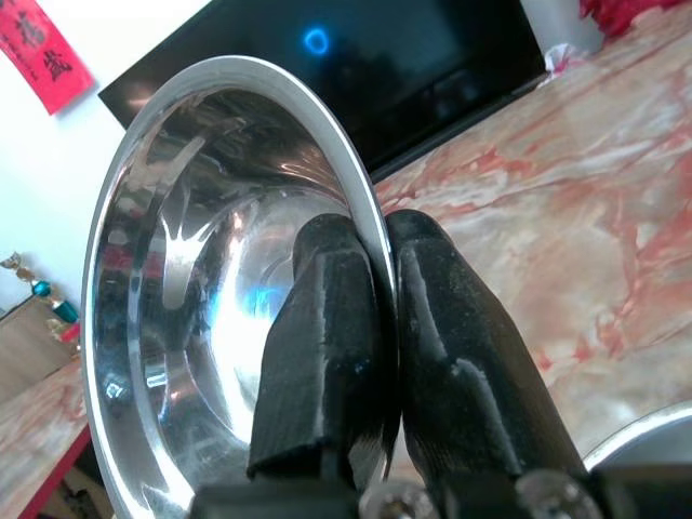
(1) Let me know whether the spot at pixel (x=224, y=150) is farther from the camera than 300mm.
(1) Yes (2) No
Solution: (2) No
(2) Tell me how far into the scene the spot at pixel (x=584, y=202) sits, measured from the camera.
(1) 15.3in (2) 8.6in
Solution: (1) 15.3in
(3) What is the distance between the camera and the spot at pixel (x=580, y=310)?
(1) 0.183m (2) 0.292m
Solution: (2) 0.292m
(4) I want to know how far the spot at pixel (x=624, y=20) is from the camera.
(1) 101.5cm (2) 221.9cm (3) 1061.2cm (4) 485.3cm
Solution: (1) 101.5cm
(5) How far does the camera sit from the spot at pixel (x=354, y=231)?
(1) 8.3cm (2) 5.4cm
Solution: (1) 8.3cm
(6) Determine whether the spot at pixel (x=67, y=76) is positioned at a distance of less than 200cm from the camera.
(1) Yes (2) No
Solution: (1) Yes
